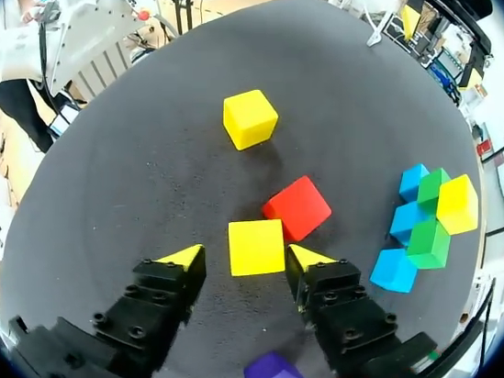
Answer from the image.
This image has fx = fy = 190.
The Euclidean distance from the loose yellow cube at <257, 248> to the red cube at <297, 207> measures 3.2 centimetres.
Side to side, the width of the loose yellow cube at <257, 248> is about 3.0 centimetres.
